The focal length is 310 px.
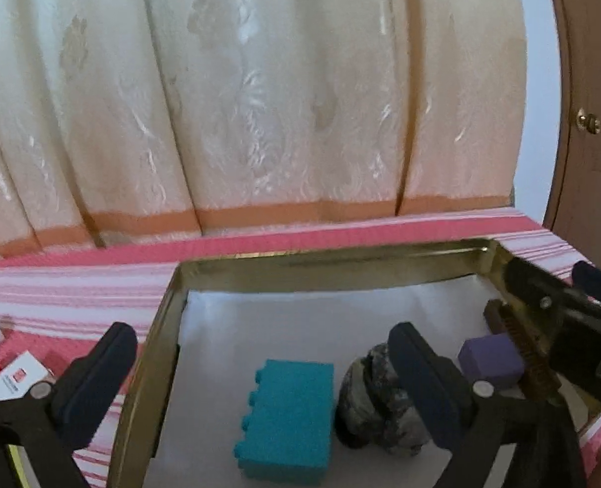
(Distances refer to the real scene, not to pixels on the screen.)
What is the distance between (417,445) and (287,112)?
31.6 centimetres

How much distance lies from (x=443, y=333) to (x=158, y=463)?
0.22 metres

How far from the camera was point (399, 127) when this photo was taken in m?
0.34

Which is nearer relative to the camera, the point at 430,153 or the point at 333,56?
the point at 333,56

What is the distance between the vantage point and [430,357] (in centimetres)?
8.5

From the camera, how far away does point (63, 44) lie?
0.22 m

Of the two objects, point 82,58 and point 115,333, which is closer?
point 115,333

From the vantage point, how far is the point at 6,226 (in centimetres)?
27.8

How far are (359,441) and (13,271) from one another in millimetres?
448

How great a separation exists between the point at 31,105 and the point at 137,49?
148mm

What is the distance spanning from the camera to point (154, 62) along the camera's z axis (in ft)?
0.82

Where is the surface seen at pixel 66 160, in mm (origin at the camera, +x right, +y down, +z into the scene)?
(-295, -107, 291)

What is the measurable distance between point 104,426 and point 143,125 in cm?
28.5

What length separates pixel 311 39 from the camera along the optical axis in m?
0.28

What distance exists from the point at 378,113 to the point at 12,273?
0.53m

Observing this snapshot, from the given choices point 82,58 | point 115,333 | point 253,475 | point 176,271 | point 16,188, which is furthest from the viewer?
point 16,188

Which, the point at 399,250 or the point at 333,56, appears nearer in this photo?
the point at 399,250

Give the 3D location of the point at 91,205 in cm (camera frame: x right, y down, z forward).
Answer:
(-27.6, -5.2, 33.1)

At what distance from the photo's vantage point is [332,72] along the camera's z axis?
30.8 centimetres

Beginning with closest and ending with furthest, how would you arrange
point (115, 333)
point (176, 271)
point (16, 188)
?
point (115, 333)
point (176, 271)
point (16, 188)

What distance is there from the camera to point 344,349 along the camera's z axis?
204mm

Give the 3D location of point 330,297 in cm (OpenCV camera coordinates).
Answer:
(2.5, 4.5, 25.1)

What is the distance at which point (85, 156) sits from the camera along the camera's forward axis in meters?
0.30
